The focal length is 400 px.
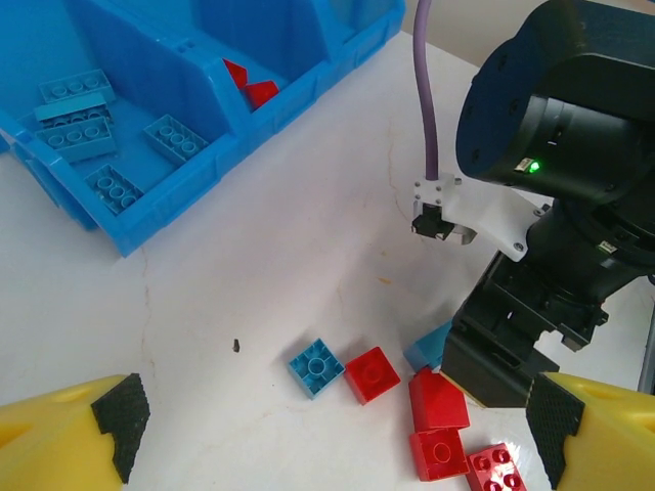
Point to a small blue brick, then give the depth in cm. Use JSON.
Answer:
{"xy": [315, 366], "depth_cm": 31.4}

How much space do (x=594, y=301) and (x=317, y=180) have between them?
0.28m

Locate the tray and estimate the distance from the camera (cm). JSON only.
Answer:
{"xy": [133, 220], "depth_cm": 31.3}

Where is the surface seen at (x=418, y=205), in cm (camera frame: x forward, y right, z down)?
(26.4, 5.9, -2.6)

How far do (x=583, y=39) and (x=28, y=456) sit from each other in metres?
0.18

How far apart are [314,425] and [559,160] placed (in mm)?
247

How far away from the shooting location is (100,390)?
0.08 meters

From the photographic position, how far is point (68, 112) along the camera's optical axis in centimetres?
39.1

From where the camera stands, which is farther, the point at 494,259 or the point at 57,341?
the point at 57,341

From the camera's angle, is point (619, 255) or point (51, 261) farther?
point (51, 261)

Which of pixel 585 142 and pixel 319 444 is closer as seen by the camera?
pixel 585 142

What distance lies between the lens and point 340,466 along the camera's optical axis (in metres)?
0.29

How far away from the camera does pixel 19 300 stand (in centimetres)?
32.5

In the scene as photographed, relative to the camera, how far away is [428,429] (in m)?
0.28

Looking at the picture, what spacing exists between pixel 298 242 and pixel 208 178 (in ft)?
0.33

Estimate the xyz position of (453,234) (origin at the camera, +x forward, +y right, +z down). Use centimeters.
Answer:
(26.5, 8.3, -0.7)

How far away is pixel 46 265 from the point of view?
0.34m

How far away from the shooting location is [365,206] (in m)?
0.42

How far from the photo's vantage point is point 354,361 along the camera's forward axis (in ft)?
1.01
